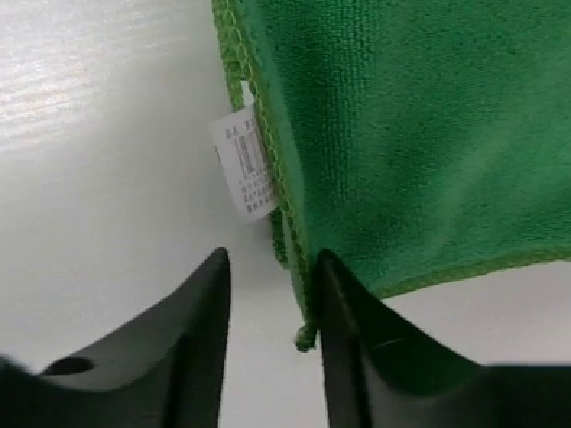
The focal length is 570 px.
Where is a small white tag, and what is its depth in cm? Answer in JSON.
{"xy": [246, 167], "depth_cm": 13.9}
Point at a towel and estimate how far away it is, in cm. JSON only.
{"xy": [461, 58], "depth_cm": 14.8}
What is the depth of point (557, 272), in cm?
18.3
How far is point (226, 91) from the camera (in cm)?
14.7
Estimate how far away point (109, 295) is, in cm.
16.9
